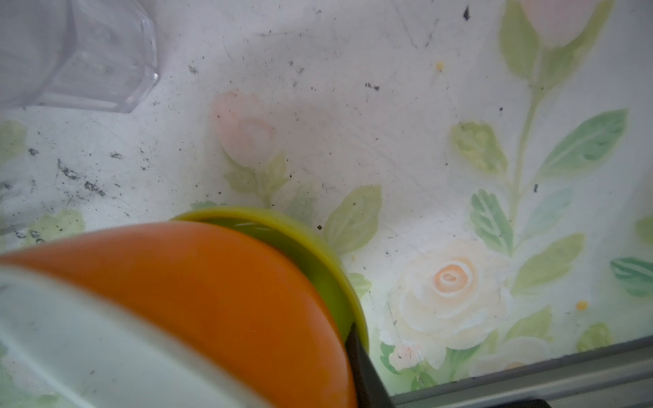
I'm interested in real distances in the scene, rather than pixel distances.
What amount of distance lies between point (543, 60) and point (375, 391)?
18.1 centimetres

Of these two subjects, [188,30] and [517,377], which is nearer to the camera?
[188,30]

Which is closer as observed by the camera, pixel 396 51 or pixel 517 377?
pixel 396 51

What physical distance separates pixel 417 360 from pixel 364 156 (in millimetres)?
151

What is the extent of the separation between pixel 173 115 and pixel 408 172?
14.6cm

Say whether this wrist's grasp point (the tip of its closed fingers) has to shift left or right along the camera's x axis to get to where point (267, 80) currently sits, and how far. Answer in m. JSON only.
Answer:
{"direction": "left", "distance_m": 0.029}

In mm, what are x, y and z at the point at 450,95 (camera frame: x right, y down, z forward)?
(76, -66, 133)

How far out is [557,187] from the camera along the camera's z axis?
0.14 m

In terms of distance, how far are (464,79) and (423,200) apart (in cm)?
6.8

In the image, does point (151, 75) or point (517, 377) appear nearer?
point (151, 75)

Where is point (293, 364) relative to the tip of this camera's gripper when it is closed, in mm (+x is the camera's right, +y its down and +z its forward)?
(-5, -18, -40)

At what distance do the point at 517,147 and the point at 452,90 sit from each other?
5.3 centimetres

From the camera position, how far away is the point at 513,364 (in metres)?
0.17

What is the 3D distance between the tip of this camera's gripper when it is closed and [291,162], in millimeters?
96

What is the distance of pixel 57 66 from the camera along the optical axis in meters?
0.09

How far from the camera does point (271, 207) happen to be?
0.15 m

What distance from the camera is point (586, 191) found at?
0.15 metres

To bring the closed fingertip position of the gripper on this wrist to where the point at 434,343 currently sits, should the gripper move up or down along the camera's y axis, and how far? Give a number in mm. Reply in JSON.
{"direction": "down", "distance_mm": 39}

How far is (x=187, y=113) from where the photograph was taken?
0.14m

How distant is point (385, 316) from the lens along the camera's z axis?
0.547 feet

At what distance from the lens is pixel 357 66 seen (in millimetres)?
130

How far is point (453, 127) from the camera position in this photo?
0.14 m

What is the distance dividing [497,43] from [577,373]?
9.14 inches

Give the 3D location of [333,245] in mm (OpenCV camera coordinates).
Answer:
(9, 19, 154)

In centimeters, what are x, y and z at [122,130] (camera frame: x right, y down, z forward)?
(-11.9, -4.9, 13.8)
